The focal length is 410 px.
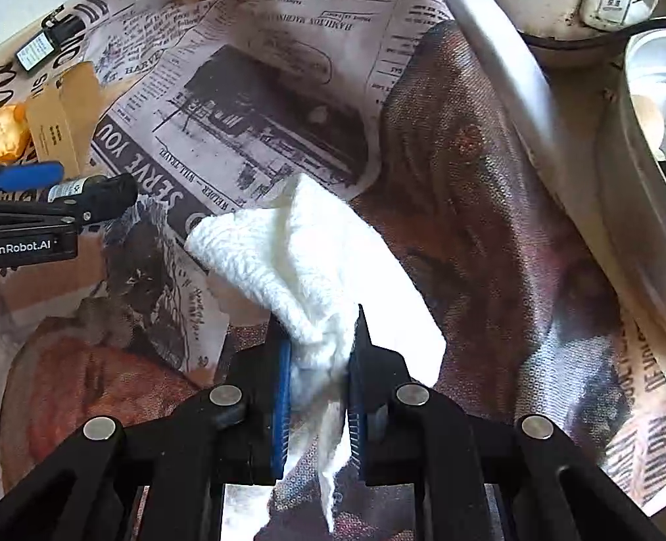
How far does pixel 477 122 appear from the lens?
0.512ft

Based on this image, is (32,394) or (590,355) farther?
(32,394)

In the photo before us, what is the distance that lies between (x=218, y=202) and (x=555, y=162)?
0.186 metres

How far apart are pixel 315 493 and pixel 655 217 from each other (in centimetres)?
19.4

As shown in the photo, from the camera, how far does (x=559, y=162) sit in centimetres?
17.8

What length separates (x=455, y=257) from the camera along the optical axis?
178mm

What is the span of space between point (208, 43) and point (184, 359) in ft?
0.824

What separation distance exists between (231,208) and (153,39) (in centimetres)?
22.1

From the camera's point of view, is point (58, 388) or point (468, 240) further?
point (58, 388)

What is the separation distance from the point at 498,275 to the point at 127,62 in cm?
34.3

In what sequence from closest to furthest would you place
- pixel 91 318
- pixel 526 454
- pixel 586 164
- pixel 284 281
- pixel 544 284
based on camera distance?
pixel 526 454, pixel 284 281, pixel 544 284, pixel 586 164, pixel 91 318

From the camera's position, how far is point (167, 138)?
24.9 cm

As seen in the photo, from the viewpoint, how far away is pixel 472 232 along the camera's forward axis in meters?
0.167

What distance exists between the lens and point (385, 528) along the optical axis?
154 mm

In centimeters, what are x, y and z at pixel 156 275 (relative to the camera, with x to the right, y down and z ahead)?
(-10.0, 0.5, 21.4)

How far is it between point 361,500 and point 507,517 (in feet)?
0.386

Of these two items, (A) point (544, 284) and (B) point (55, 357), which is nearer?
(A) point (544, 284)

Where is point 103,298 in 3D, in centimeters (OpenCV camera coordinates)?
(-13.6, 2.0, 21.4)

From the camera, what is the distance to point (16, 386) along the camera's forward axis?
0.662 ft

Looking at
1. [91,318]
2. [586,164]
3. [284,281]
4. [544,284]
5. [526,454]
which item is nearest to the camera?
[526,454]

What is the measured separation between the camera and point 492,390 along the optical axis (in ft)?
0.534

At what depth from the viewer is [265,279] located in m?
0.114

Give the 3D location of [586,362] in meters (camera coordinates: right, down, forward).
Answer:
(0.119, 0.047, 0.160)
